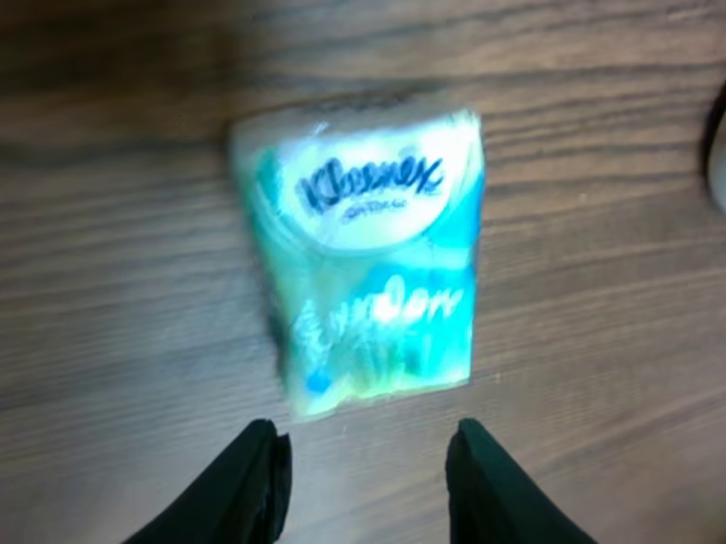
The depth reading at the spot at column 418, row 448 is 19 cm.
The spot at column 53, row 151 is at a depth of 10 cm.
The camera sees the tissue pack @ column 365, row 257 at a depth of 10 cm.
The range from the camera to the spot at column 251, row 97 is 11 cm.
